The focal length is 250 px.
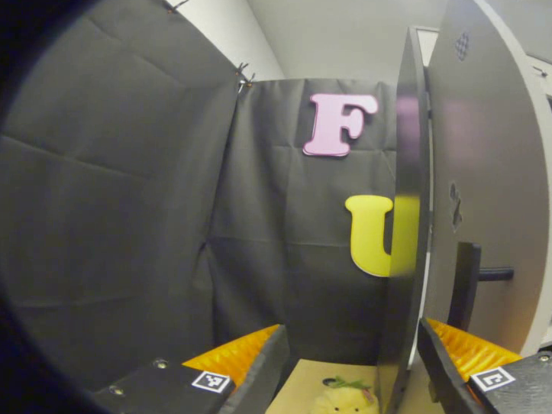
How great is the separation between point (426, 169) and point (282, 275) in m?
0.696

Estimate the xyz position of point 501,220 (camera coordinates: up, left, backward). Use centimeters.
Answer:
(-1.3, -17.6, -13.1)

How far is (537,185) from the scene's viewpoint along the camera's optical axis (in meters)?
0.084

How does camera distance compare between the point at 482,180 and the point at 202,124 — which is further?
the point at 202,124

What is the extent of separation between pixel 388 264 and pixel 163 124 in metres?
0.941

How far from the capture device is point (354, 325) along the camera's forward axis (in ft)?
2.609

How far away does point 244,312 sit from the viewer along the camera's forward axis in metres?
0.879

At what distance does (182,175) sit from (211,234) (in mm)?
291

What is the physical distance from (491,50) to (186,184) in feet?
2.892

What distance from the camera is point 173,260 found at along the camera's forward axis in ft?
2.473

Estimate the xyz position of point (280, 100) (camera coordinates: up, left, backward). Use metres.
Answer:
(0.553, 0.009, -1.038)

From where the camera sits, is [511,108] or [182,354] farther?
[182,354]

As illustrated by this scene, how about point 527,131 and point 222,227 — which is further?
point 222,227

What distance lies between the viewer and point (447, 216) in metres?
0.271

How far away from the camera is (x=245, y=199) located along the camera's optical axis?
3.140 feet

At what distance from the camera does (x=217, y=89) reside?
3.053 feet

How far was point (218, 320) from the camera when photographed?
882 mm
